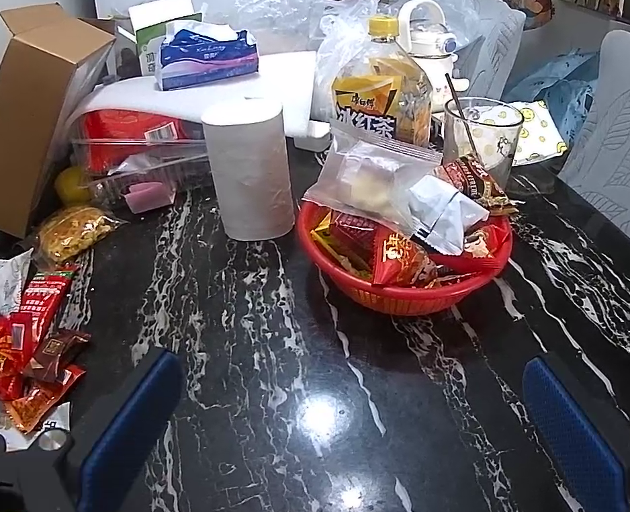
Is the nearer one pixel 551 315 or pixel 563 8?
pixel 551 315

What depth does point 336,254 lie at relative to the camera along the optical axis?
32.7 centimetres

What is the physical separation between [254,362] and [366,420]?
0.096 m

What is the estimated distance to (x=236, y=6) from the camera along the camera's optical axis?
0.597 metres

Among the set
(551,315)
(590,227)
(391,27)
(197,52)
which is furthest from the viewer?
(197,52)

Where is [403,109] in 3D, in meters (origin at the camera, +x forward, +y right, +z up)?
(0.369, 0.083, 0.140)

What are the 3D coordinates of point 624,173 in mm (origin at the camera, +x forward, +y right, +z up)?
(552, 530, 137)

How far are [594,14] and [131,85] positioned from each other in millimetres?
2217

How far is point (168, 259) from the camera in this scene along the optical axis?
406mm

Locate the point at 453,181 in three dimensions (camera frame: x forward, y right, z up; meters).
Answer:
(0.324, 0.114, 0.062)

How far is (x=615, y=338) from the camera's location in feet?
0.939

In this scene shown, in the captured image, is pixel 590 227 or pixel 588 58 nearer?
pixel 590 227

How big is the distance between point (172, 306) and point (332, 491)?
21.4 centimetres

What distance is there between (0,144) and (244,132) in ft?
0.958

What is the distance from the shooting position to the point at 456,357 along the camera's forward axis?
0.298 meters

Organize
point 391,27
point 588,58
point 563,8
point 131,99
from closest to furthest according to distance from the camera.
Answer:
point 391,27
point 131,99
point 588,58
point 563,8

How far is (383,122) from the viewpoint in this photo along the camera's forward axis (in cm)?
38.3

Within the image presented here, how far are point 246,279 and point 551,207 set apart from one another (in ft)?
1.175

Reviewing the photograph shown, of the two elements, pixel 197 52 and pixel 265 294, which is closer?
pixel 265 294

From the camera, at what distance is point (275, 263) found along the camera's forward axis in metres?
0.392

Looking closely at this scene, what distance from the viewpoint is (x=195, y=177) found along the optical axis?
0.495 m

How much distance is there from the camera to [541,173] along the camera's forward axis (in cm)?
49.3

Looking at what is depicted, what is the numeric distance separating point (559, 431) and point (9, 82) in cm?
49.9
